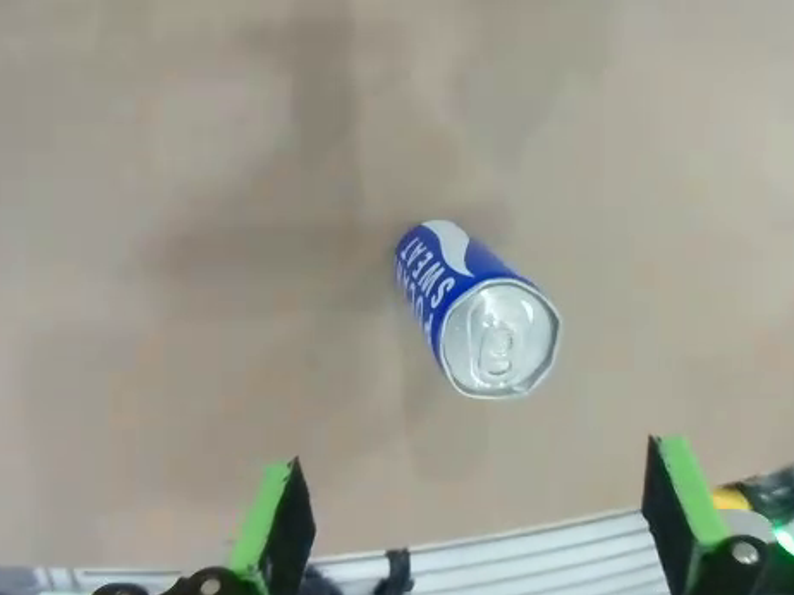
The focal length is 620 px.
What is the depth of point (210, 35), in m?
0.301
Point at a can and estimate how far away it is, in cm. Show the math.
Position in the image: (490, 324)
Opposite edges: (431, 350), (511, 270)
Size in pixels = sqrt((511 - 431)^2 + (350 - 270)^2) = 113 px
True size ≈ 4.4 cm
Depth = focal length * true size / size in pixels = 620 * 4.4 / 113 = 24.1 cm
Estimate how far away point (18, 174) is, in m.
0.296
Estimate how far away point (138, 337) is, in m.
0.339
